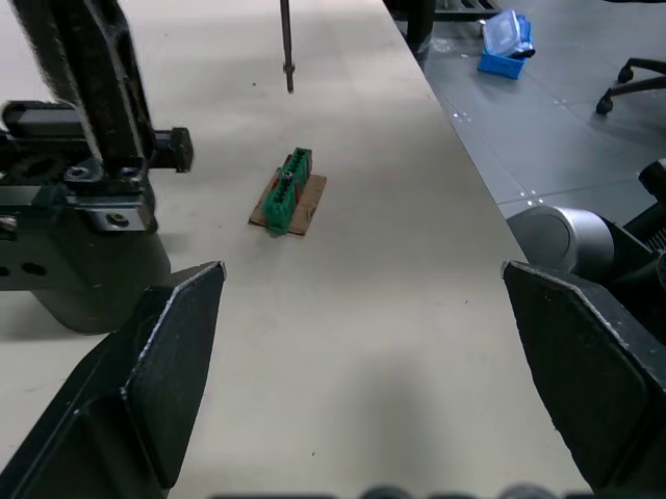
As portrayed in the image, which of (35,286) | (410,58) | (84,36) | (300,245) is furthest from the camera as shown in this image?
(410,58)

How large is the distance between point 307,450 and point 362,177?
135mm

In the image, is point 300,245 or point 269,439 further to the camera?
point 300,245

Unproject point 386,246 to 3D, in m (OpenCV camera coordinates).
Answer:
(0.024, -0.001, 0.183)

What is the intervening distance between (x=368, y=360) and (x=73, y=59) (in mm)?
123

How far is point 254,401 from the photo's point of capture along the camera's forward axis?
13.6 centimetres

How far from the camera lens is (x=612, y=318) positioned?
67 millimetres

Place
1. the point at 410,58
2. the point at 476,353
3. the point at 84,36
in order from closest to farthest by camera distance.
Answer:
the point at 84,36
the point at 476,353
the point at 410,58

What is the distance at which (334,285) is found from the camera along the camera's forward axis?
0.169m

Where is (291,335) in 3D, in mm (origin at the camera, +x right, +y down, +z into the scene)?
(-15, 32, 153)

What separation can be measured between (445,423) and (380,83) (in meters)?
0.222

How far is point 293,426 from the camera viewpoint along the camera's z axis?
0.132 m

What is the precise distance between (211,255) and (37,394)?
78mm

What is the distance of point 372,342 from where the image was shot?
152 millimetres

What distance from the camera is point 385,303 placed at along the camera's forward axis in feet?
0.535

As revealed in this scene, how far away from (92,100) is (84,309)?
75 mm

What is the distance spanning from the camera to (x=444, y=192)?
20.7 cm

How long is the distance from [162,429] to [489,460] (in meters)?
0.104

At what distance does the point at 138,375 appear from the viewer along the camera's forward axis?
0.060 m

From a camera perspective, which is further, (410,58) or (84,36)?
(410,58)

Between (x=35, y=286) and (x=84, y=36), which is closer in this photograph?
(x=84, y=36)

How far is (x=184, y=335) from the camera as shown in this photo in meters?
0.076

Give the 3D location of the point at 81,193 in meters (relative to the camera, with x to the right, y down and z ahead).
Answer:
(-0.070, -0.015, 0.113)
